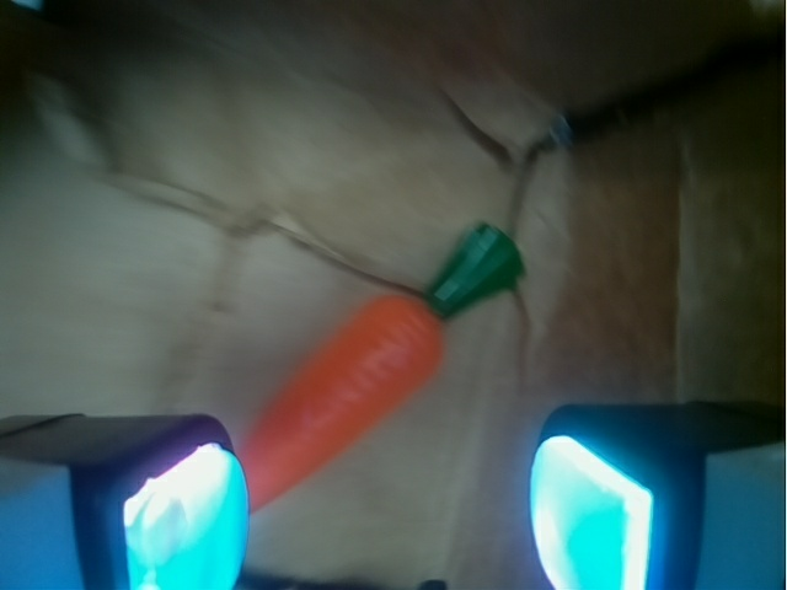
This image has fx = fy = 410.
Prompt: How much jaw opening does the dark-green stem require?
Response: Something like 0.7 inches.

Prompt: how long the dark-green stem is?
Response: around 1.3 inches

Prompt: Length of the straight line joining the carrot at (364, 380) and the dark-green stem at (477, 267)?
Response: It's about 2.0 inches.

